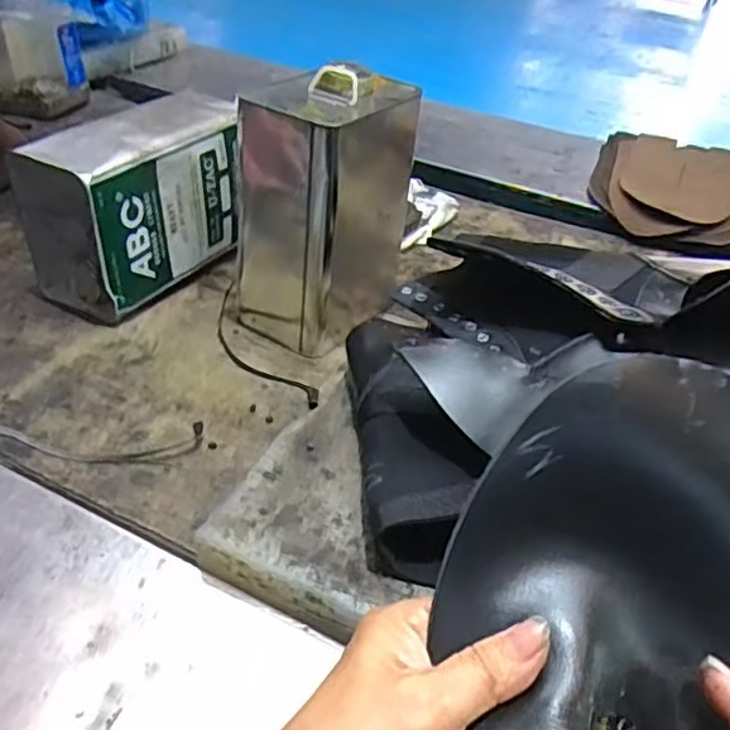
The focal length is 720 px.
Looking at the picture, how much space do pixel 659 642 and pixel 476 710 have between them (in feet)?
0.241

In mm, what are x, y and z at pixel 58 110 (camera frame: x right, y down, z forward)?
(-470, -390, 1105)

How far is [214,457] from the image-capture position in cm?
58.3

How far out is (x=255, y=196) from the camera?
673 millimetres

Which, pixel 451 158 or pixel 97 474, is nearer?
pixel 97 474

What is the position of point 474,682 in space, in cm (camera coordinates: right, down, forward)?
(3.4, 10.0, 22.6)

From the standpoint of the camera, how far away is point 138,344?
2.264ft

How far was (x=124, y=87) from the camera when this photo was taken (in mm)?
1275

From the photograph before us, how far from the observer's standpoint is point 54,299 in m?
0.730

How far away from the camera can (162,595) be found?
46.6 cm

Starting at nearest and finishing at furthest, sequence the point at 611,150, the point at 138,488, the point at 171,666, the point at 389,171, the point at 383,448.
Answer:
the point at 171,666
the point at 383,448
the point at 138,488
the point at 389,171
the point at 611,150

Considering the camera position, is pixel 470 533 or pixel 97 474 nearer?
pixel 470 533

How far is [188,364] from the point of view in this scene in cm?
67.2

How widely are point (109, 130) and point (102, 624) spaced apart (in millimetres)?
449

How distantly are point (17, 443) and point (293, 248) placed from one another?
1.000 feet

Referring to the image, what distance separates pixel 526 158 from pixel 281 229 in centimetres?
59.5

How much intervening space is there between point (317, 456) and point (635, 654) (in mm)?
311

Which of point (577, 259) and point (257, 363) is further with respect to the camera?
point (257, 363)

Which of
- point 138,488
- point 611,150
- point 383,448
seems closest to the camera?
point 383,448

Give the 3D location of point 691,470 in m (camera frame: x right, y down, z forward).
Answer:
(0.120, 0.039, 0.264)

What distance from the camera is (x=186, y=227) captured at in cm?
73.8

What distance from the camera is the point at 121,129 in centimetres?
68.0

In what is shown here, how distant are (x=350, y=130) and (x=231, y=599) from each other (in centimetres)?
36.6
